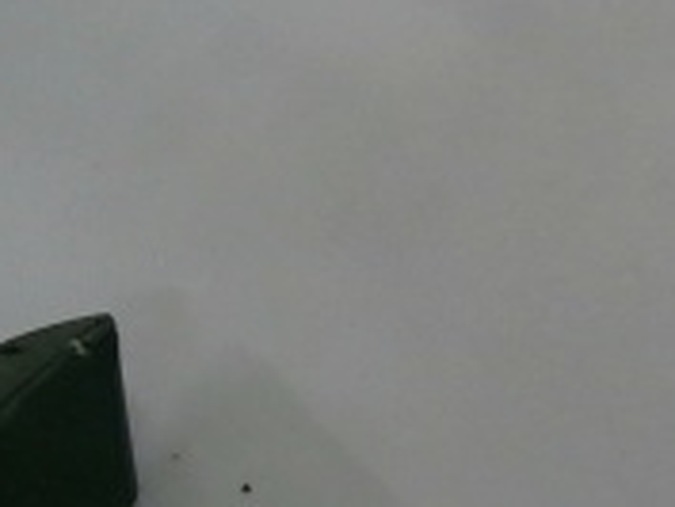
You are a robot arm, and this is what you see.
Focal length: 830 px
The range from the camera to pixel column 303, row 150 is 11.9 cm.
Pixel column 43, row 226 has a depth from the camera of 11.9 cm.
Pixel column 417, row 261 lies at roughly 10.9 cm from the camera.
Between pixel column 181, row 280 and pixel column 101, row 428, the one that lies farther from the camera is pixel column 181, row 280.
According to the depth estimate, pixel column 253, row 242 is 11.3 cm from the camera.
